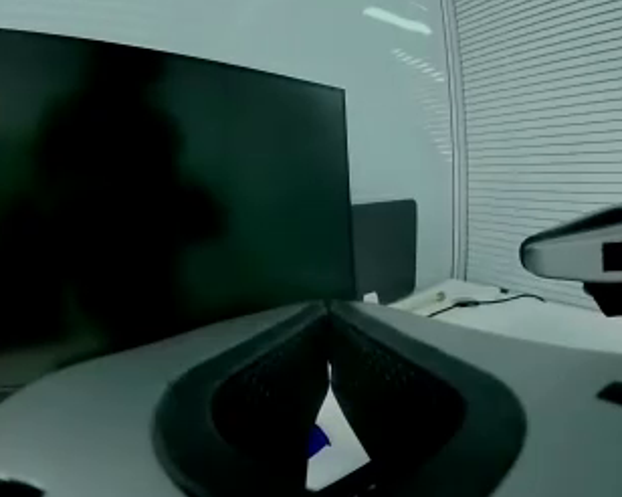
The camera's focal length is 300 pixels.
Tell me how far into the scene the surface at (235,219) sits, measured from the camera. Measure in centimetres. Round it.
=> I'd say 38 cm.
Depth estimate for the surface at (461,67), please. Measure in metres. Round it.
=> About 0.76 m.
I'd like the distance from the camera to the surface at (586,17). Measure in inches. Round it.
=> About 16 in from the camera.
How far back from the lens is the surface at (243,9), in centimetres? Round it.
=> It's about 45 cm away.
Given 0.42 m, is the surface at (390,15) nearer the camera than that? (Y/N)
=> N
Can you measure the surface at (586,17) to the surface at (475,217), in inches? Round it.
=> Estimated: 25 in.
